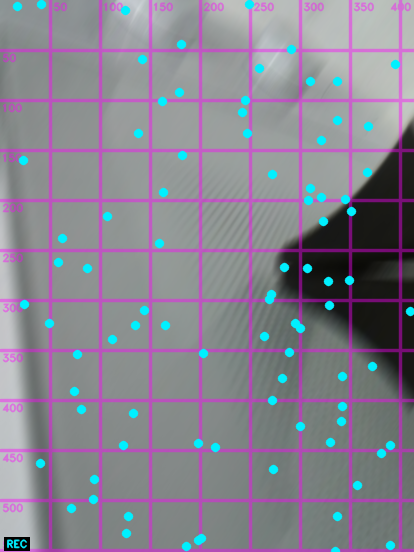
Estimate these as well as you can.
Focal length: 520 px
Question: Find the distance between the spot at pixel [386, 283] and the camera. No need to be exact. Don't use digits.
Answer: eight centimetres

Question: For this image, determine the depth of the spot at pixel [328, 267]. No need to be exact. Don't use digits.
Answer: ten centimetres

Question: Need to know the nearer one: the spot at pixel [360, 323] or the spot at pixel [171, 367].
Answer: the spot at pixel [360, 323]

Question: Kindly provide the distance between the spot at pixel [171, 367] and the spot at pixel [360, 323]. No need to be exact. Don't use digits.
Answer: four centimetres

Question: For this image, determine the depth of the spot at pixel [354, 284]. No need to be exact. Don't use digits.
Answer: nine centimetres

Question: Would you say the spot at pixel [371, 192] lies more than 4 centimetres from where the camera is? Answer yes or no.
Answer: yes

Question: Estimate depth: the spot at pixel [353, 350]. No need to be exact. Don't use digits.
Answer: fourteen centimetres

